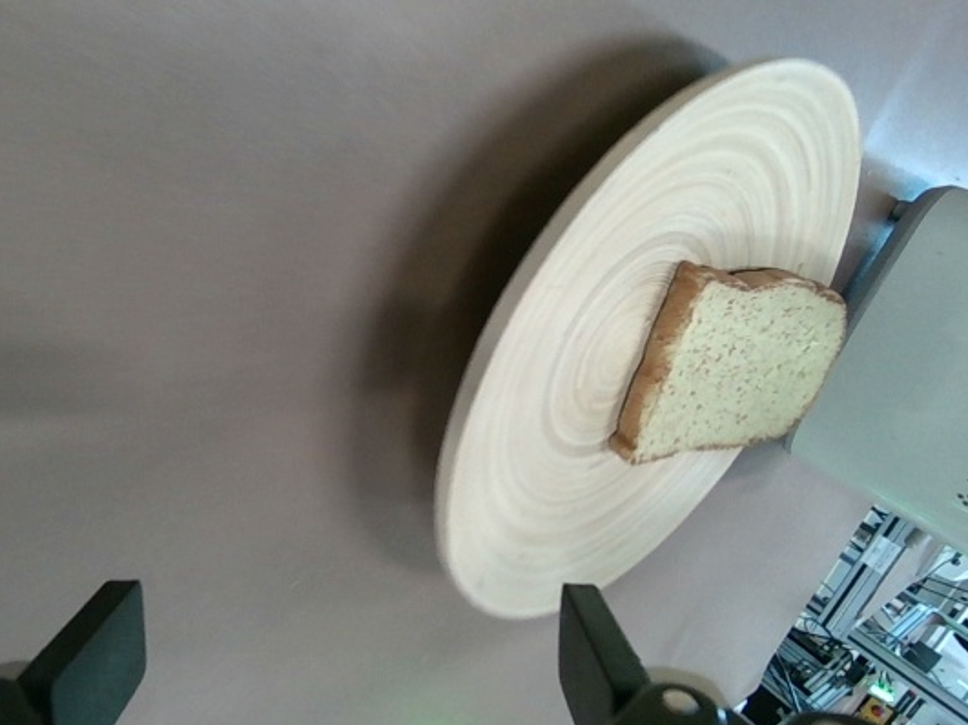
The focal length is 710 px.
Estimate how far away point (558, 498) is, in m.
0.363
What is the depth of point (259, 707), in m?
0.334
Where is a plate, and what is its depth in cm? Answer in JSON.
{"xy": [737, 175], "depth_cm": 32.0}
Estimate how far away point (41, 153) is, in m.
0.169
